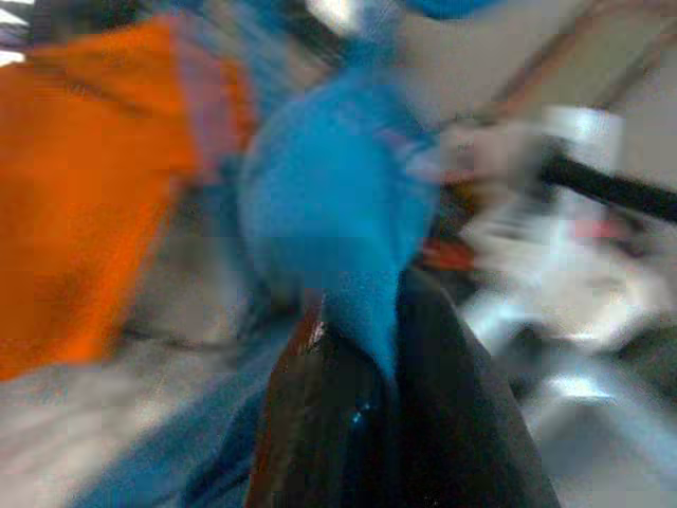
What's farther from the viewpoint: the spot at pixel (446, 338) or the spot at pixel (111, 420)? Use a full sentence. Of the spot at pixel (446, 338) and the spot at pixel (111, 420), the one sitting further away is the spot at pixel (111, 420).
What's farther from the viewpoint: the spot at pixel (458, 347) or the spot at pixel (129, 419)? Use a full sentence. Of the spot at pixel (458, 347) and the spot at pixel (129, 419), the one sitting further away is the spot at pixel (129, 419).
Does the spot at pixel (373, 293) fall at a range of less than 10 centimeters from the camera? Yes
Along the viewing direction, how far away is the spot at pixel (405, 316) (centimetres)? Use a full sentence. The estimated depth of the spot at pixel (405, 316) from the camera is 7.1 centimeters.
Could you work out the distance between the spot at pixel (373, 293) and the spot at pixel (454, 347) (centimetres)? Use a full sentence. Measured point to point, the spot at pixel (373, 293) and the spot at pixel (454, 347) are 1.5 centimeters apart.
